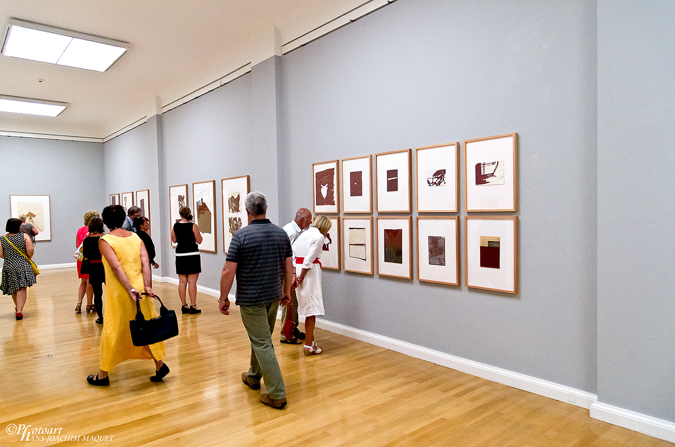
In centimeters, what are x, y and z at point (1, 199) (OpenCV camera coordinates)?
(-1139, -81, 1450)

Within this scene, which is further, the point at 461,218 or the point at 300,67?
the point at 300,67

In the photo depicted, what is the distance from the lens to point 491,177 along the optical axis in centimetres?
437

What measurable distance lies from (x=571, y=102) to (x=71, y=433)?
4.19 m

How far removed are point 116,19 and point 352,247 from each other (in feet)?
17.4

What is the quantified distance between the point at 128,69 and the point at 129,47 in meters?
1.48

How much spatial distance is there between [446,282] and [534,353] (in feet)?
3.75

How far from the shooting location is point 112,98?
1170 cm

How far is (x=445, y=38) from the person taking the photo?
477 cm

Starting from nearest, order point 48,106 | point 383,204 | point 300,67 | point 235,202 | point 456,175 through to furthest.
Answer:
1. point 456,175
2. point 383,204
3. point 300,67
4. point 235,202
5. point 48,106

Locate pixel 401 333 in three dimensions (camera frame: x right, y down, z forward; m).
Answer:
(0.81, 1.39, 5.41)

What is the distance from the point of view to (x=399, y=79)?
5.33 meters

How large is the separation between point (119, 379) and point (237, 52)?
6.19 metres

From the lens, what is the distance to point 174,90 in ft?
35.4

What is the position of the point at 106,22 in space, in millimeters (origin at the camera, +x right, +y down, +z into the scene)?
(-3793, -3305, 7031)

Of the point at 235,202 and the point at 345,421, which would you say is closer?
the point at 345,421

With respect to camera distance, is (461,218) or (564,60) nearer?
(564,60)

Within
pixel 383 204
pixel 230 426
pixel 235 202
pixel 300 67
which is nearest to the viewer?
pixel 230 426

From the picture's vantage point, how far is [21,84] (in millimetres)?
10289

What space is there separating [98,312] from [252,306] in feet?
15.1

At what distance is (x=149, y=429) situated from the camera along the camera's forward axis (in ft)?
11.5

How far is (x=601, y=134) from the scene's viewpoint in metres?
3.47

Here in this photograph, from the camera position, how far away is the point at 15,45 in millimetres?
7754
